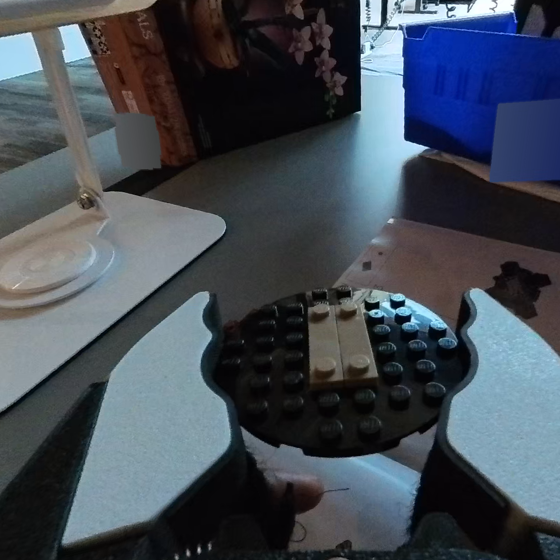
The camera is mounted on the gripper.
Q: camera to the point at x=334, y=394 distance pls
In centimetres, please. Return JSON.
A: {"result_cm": 9.1}
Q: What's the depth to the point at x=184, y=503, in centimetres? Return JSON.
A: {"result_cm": 6.3}
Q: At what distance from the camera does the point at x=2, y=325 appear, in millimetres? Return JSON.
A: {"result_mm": 275}
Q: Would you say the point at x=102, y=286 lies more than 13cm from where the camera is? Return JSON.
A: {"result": true}
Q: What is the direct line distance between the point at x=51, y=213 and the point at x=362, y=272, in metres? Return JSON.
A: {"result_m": 0.291}
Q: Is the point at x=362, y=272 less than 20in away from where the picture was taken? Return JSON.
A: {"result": true}
